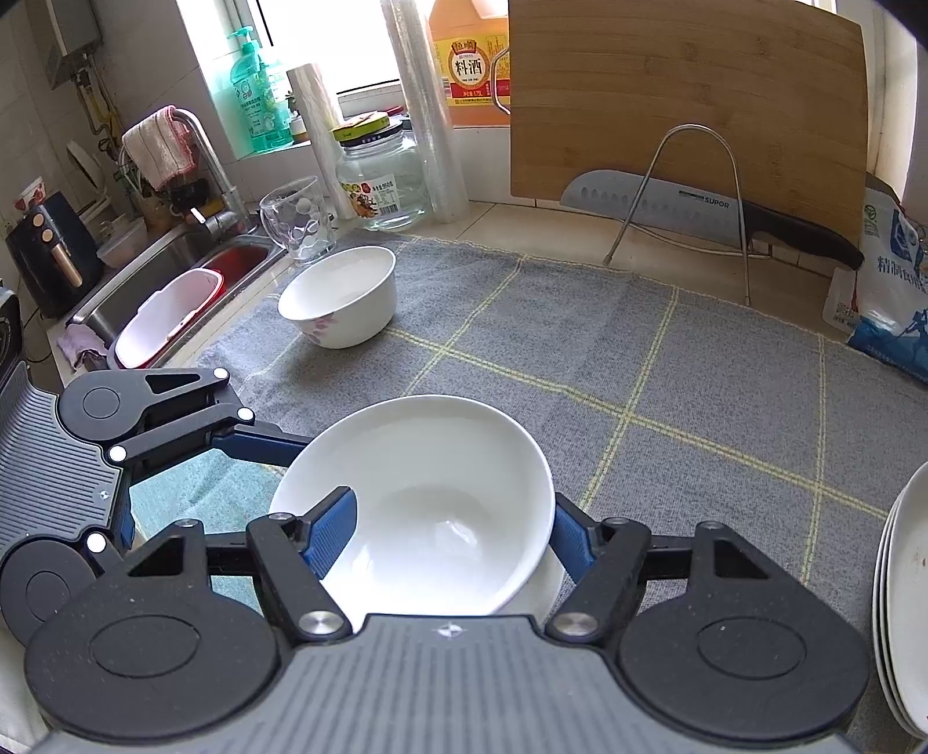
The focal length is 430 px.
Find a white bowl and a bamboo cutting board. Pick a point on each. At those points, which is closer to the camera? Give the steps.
White bowl: at (326, 289), depth ≈ 40.2 cm
Bamboo cutting board: at (604, 74), depth ≈ 29.4 cm
Depths: 29.4 < 40.2
Closer: bamboo cutting board
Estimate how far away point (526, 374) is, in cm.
31.7
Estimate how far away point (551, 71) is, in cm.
31.7
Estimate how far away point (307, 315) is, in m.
0.387
